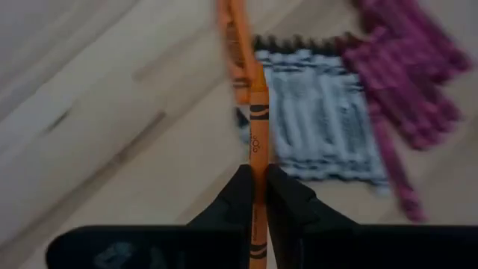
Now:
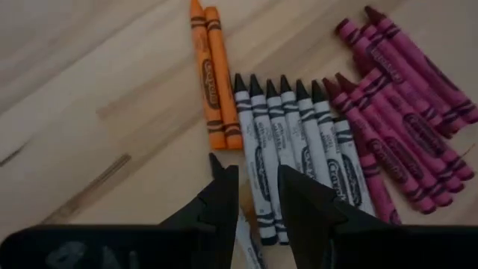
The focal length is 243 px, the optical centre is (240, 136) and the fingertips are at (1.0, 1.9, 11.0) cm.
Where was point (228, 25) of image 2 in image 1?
out of view
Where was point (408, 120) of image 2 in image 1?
[407, 72]
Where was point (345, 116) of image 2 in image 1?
[353, 69]
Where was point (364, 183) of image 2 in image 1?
[368, 126]
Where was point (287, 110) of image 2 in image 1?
[303, 66]
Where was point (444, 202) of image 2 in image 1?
[436, 141]
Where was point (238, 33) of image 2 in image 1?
out of view
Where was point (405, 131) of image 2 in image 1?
[405, 81]
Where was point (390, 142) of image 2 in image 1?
[391, 91]
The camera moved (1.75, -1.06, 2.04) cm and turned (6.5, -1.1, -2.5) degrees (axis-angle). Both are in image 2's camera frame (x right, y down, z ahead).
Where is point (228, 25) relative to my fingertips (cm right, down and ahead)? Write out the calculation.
Match in image 1: out of view, so can't triangulate
Estimated depth: about 14.6 cm
Right of the camera = (x - centre x) * depth / focal length = (228 - 240) * 14.6 / 243 = -0.7 cm
Down from the camera = (y - centre y) * depth / focal length = (25 - 136) * 14.6 / 243 = -6.7 cm
Offset = (right, down, depth) - fingertips = (-0.7, -6.7, 14.6) - (1.0, 1.9, 11.0) = (-1.7, -8.6, 3.6) cm
Between the fingers? no
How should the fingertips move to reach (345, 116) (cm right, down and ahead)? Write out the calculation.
Match in image 1: (353, 69)
Lens distortion: small
Corrected for the turn = (353, 69) rotated by (-6.5, 1.1, 2.5) degrees = (358, 102)
Shift in y = 102 - 116 = -14 px
Pixels from centre = 102 - 136 = -34 px
Depth = (focal length * move down - pixels from centre * move ahead) / shift = (243 * (-1.06) - (-34) * 2.04) / (-14) = (-257.58 - (-69.36)) / (-14) = -188.22 / (-14) = 13.4 cm
Right of the camera = (x - centre x) * depth / focal length = (345 - 240) * 13.4 / 243 = 5.8 cm
Down from the camera = (y - centre y) * depth / focal length = (116 - 136) * 13.4 / 243 = -1.1 cm
Offset = (right, down, depth) - fingertips = (5.8, -1.1, 13.4) - (1.0, 1.9, 11.0) = (4.8, -3.0, 2.4) cm
Between the fingers? no
